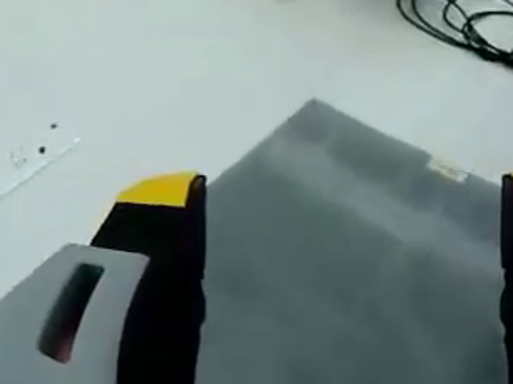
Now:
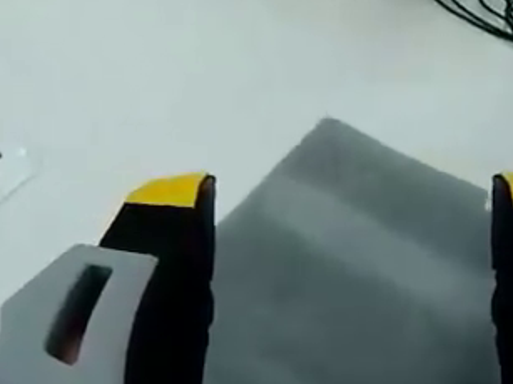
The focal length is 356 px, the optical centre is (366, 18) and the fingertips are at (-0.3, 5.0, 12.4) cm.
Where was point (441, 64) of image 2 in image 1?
[405, 66]
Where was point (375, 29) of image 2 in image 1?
[354, 40]
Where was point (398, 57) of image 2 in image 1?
[371, 61]
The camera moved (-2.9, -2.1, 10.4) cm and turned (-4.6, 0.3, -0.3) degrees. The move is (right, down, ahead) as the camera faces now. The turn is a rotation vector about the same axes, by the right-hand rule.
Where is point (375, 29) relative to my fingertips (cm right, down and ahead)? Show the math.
Match in image 1: (354, 40)
Lens distortion: small
Corrected for the turn = (354, 40) rotated by (4.6, -0.3, 0.3) degrees = (352, 11)
Disparity in x = 352 - 375 = -23 px
Pixels from centre = 352 - 366 = -14 px
Depth = (focal length · move right - pixels from centre · move ahead) / disparity = (356 · (-2.9) - (-14) · 10.4) / (-23) = (-1032.4 - (-145.6)) / (-23) = -886.8 / (-23) = 38.6 cm
Right of the camera = (x - centre x) · depth / focal length = (375 - 366) · 38.6 / 356 = 1.0 cm
Down from the camera = (y - centre y) · depth / focal length = (29 - 18) · 38.6 / 356 = 1.2 cm
From the fingertips = (right, down, depth) - fingertips = (1.0, 1.2, 38.6) - (-0.3, 5.0, 12.4) = (1.3, -3.8, 26.2) cm
Would closing now pinch that exact spot? no
